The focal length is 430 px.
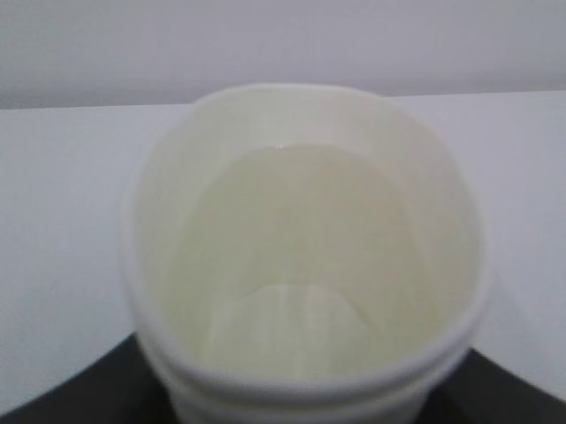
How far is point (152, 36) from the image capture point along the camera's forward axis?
296 millimetres

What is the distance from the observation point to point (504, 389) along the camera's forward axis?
6.9 cm

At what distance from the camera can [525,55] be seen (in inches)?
12.34

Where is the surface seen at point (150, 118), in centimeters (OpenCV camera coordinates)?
(-8.6, -5.1, 28.4)

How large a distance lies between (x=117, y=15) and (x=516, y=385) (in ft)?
0.98

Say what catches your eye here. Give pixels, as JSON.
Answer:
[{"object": "cup", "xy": [304, 256]}]

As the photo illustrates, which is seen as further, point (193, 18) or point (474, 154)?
point (193, 18)

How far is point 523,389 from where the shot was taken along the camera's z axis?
69 mm

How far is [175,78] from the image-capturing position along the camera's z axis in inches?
12.47

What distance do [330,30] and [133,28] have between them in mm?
132

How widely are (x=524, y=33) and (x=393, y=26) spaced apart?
0.303ft

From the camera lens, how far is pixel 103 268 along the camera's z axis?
17.7cm

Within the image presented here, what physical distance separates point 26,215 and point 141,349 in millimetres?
155

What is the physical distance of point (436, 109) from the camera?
0.951 ft

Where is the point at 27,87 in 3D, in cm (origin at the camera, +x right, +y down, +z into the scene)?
(-18.5, -8.0, 31.9)

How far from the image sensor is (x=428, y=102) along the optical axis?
298 millimetres

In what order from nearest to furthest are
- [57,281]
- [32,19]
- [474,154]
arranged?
[57,281], [474,154], [32,19]

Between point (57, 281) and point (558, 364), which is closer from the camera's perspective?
point (558, 364)
